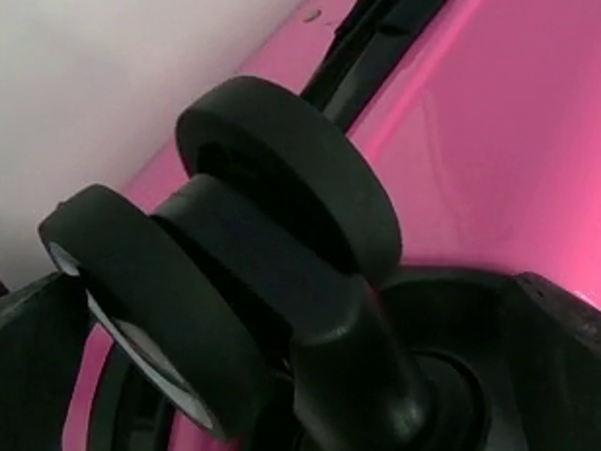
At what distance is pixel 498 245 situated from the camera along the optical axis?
0.576 feet

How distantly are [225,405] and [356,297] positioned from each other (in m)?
0.029

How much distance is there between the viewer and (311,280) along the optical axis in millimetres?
129

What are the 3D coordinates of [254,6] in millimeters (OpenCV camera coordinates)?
(-23, -111, 381)

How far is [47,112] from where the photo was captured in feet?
0.963

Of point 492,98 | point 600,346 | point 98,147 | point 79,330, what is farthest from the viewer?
point 98,147

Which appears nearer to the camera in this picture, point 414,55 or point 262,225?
point 262,225

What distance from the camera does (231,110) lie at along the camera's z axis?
0.428 ft

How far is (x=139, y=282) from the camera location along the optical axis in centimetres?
12.8

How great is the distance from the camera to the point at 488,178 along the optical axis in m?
0.192

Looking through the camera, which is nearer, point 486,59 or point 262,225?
point 262,225

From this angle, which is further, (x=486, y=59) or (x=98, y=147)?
(x=98, y=147)

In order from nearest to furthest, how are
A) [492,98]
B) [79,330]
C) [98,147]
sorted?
[79,330] → [492,98] → [98,147]

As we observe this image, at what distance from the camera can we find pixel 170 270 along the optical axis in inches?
5.07

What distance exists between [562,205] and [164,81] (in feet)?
0.680

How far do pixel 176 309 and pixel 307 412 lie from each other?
31mm

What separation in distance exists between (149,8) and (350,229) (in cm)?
23.6

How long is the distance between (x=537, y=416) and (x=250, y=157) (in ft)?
0.215

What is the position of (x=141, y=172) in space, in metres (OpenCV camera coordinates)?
(-0.068, -0.023, 0.325)

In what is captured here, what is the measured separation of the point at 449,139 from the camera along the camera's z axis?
0.208 m

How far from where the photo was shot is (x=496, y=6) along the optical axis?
9.80 inches

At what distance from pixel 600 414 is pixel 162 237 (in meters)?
0.074

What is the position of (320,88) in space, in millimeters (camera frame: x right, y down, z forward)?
(7, -46, 252)
